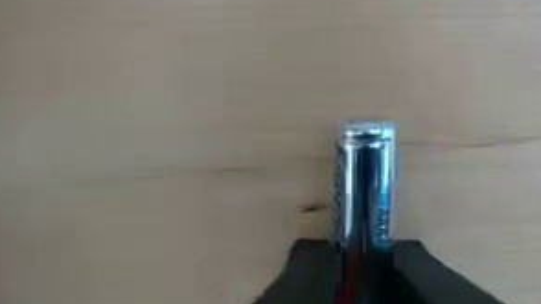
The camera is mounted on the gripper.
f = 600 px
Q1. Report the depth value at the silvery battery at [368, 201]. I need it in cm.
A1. around 9.4 cm

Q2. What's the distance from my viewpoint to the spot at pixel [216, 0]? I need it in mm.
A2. around 96 mm

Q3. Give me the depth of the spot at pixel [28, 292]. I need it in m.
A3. around 0.107 m

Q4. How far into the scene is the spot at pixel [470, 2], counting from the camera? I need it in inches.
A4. around 3.7 in

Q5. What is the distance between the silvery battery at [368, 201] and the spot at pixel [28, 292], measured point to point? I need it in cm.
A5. around 6.3 cm

